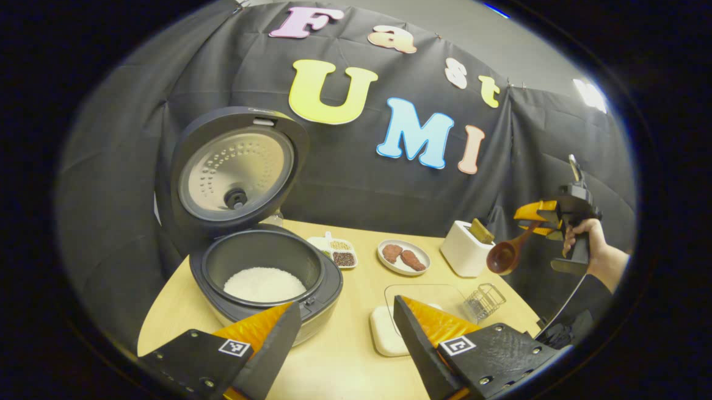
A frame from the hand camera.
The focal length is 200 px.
Question: I need to know: is the spot at (311, 328) nearer the camera than the spot at (410, 315) is? (Y/N)
Answer: N

Question: I need to know: is the spot at (357, 189) nearer the camera than the spot at (374, 287) is? (Y/N)
Answer: N

Question: Could you tell me how far apart the spot at (357, 189) and the spot at (311, 328) really are? Measure in inches.
Answer: 27

Question: please estimate depth for the spot at (280, 298)
Measure in inches.
Answer: 13

Question: Say the depth of the spot at (240, 184). Measure in inches.
Answer: 12

Question: Where along the depth axis is the spot at (369, 347), counting from the camera? Measure in inches.
Answer: 12

Question: What's the straight distance from the spot at (374, 287) over to the spot at (280, 298)? Measure in inches.
Answer: 11

